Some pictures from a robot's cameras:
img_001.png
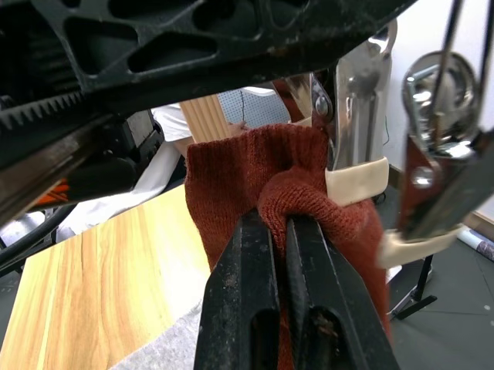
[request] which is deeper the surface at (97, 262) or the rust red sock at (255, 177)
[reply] the surface at (97, 262)
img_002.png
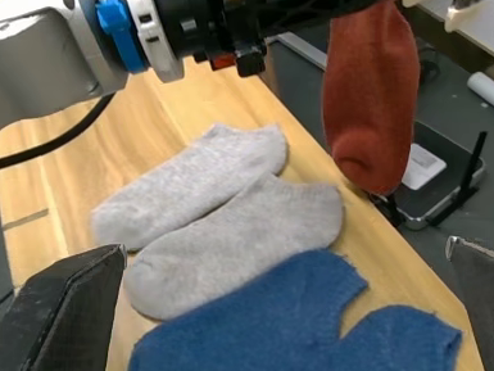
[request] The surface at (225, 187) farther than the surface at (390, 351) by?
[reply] 12.0 centimeters
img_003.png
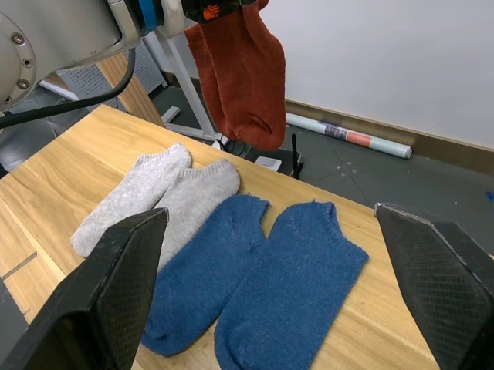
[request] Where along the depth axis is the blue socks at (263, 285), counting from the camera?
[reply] 27.9 centimeters
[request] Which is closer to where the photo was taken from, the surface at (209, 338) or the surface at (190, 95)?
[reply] the surface at (209, 338)
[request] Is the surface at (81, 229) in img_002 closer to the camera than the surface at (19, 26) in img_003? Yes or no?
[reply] no
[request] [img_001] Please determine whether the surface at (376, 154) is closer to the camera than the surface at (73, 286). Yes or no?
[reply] yes
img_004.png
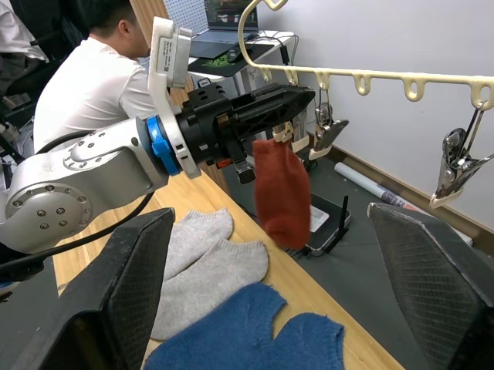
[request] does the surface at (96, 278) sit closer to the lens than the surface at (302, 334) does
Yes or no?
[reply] yes
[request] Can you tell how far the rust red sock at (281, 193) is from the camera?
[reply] 35.9 centimeters
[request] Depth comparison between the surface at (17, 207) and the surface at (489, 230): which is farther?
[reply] the surface at (489, 230)
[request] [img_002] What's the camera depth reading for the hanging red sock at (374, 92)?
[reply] 34.5 centimeters
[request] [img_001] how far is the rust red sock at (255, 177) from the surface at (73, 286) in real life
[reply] 39.8 centimeters
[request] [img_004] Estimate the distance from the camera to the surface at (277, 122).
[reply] 25.4 centimeters
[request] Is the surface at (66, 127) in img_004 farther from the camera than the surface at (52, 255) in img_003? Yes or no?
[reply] yes
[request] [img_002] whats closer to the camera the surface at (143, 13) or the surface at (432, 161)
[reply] the surface at (143, 13)
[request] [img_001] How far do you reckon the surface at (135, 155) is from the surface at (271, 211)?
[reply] 4.4 centimeters
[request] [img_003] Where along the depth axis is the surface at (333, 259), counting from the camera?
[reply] 27.8 centimeters
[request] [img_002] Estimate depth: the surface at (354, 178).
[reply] 40.1 centimeters
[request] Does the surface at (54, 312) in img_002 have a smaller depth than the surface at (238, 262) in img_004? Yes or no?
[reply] yes
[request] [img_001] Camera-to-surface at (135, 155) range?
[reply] 9.0 centimeters
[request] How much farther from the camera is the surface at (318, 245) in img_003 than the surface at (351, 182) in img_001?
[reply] 20.5 centimeters
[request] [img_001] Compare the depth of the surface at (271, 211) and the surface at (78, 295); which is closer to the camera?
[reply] the surface at (271, 211)
